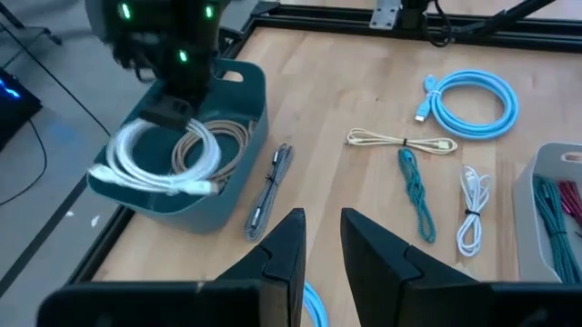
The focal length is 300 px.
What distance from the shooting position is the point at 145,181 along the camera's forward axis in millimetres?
357

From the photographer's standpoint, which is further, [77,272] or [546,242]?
[77,272]

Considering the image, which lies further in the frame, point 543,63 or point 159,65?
point 543,63

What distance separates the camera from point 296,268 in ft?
0.23

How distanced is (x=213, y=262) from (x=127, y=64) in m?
0.28

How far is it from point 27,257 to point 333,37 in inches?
68.91

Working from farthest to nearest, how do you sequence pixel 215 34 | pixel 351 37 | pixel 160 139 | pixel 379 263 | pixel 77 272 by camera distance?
pixel 351 37, pixel 160 139, pixel 77 272, pixel 215 34, pixel 379 263

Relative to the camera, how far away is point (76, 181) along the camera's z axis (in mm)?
1648

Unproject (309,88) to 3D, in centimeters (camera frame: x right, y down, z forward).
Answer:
(3.2, -15.7, 59.1)

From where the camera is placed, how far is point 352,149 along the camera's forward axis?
0.50 m

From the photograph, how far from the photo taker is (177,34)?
319mm

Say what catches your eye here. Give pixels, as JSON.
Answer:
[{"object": "teal plastic bin", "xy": [242, 136]}]

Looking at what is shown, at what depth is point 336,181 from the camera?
47.0 cm

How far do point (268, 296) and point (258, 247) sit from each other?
0.03 metres

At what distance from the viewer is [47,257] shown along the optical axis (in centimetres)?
141.4

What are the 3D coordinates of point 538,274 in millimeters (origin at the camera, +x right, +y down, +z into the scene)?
(271, 120, 322)

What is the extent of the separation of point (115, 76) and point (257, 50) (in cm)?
195.1

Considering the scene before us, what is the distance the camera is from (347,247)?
0.09m
